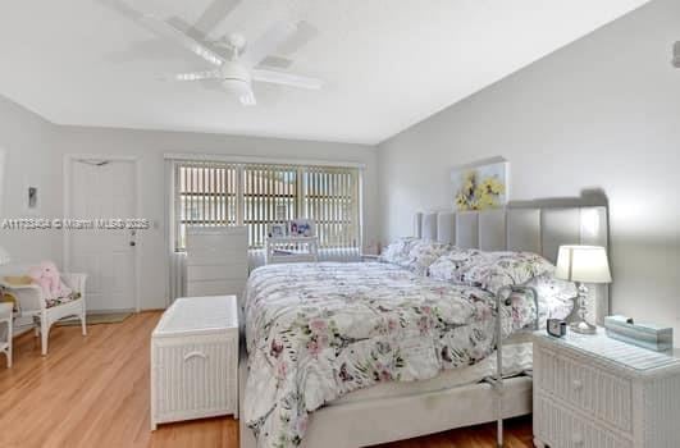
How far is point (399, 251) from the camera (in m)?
3.536
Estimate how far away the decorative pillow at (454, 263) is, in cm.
259.1
